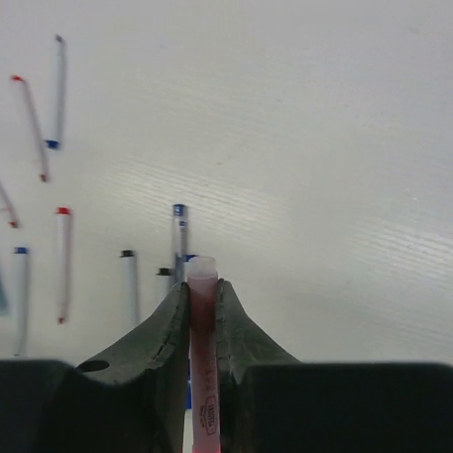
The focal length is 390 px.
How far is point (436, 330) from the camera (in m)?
0.239
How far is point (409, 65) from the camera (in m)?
0.246
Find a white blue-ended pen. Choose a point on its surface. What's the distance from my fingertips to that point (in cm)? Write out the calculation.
Where the fingertips would meet: pixel (204, 291), depth ≈ 14.9 cm
White blue-ended pen: pixel (54, 143), depth ≈ 29.8 cm
Forward = object depth - fingertip depth = 29.8 - 14.9 = 14.9 cm
Right of the fingertips ≈ -12.0 cm
Down from the fingertips ≈ -9.4 cm
Straight-line distance = sqrt(forward^2 + right^2 + down^2) = sqrt(14.9^2 + (-12.0)^2 + (-9.4)^2) = 21.3 cm
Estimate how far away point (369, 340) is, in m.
0.247
